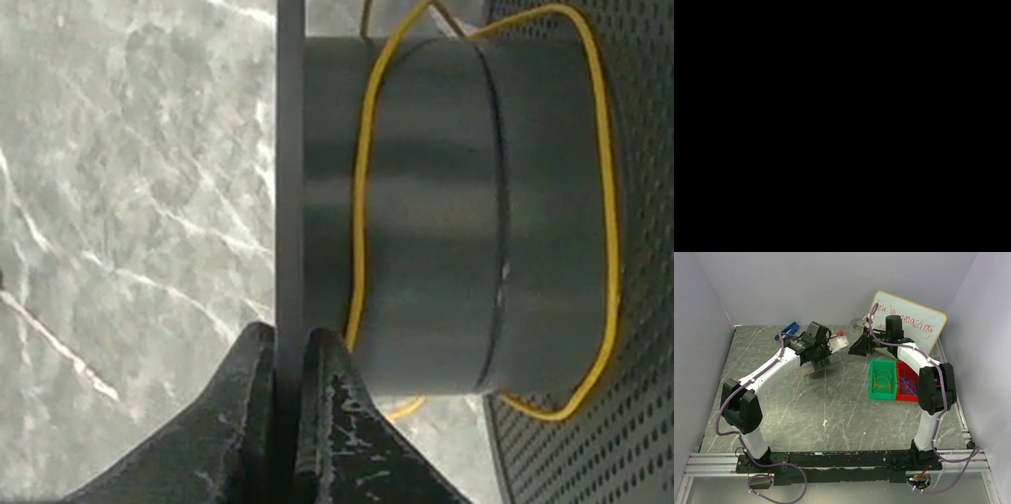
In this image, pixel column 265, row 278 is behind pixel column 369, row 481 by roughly 0.285 m.
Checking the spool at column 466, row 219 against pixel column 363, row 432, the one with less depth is pixel column 363, row 432.
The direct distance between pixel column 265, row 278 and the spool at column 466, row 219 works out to 0.200 m.
